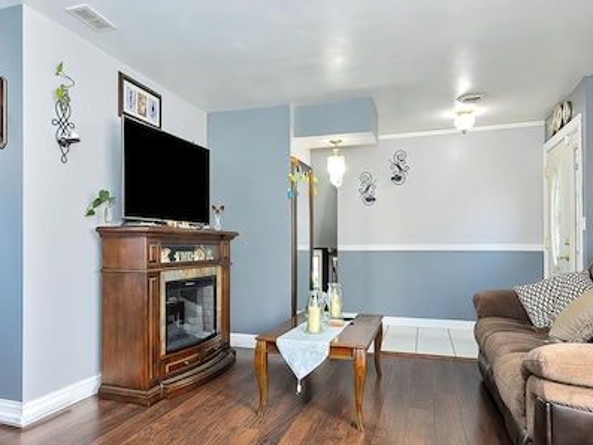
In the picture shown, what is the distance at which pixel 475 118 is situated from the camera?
545cm

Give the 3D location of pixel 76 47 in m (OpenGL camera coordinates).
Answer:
(-1.45, 1.15, -3.03)

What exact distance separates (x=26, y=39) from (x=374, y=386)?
319 cm

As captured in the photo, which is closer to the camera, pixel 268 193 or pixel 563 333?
pixel 563 333

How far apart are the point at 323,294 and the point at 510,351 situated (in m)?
1.20

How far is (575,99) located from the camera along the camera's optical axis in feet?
14.7

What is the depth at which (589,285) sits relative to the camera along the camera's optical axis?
3230 mm

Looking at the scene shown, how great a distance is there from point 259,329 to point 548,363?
3297 mm

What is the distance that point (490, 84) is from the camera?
170 inches

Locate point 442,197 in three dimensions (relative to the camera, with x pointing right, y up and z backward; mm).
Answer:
(1738, 280, -5931)

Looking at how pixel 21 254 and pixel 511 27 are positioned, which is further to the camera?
pixel 511 27

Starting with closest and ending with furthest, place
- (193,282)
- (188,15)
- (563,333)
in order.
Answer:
1. (563,333)
2. (188,15)
3. (193,282)

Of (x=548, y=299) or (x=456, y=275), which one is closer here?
(x=548, y=299)

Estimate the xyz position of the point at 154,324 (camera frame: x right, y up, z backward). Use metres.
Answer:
(-0.95, -0.69, -3.02)

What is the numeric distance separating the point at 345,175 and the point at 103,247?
3763 millimetres

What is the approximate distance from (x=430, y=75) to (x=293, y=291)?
7.42 feet

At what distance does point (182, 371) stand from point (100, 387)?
57 cm

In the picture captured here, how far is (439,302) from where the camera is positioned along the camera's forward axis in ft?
19.3

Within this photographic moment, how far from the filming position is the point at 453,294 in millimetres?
5854

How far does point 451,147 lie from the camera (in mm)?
5934

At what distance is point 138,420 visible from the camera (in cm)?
262

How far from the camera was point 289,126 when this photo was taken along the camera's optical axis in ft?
15.4

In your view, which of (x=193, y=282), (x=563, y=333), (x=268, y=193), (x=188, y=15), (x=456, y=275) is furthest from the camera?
(x=456, y=275)
